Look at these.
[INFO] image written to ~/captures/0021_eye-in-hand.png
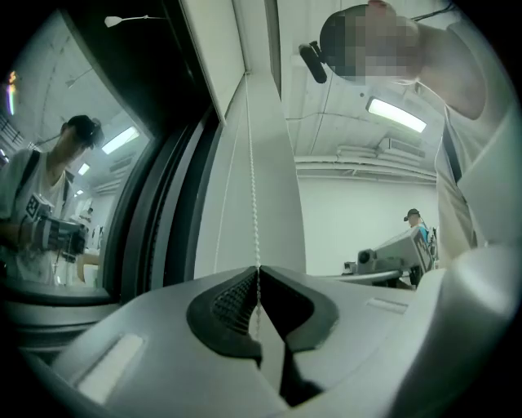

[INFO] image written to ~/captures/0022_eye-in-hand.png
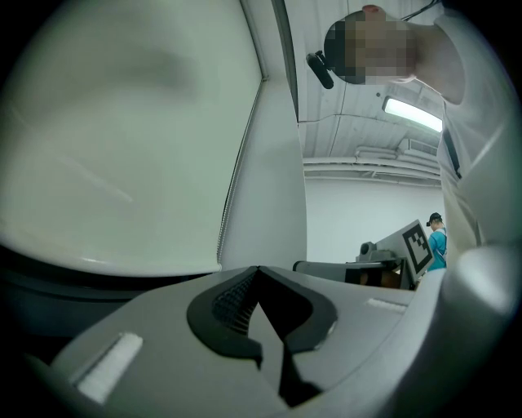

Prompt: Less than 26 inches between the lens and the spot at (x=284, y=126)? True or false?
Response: True

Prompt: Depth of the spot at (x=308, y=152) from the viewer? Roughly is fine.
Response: Approximately 78 inches.

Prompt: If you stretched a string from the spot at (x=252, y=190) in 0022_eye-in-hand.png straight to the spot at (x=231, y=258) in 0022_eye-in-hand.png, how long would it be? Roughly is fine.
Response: Estimated: 8 inches.

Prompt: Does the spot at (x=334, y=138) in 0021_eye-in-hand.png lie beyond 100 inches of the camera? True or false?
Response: False

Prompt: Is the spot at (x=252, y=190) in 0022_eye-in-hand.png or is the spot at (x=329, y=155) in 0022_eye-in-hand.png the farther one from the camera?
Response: Farther: the spot at (x=329, y=155) in 0022_eye-in-hand.png

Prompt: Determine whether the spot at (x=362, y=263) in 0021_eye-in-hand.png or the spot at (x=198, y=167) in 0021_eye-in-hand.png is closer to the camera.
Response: The spot at (x=362, y=263) in 0021_eye-in-hand.png.

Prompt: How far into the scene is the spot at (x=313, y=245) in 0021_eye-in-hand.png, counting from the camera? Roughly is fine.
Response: The spot at (x=313, y=245) in 0021_eye-in-hand.png sits about 70 inches away.

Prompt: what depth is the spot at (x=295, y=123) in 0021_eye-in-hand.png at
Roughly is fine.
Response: Approximately 59 inches.

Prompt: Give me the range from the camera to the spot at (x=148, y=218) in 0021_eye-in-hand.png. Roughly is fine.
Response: About 8 inches.

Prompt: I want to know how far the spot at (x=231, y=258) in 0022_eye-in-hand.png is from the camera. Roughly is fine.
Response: About 12 inches from the camera.

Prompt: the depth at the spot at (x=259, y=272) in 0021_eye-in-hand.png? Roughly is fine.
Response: Depth: 4 inches.

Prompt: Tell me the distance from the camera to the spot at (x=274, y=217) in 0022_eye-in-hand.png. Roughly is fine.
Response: Estimated at 13 inches.

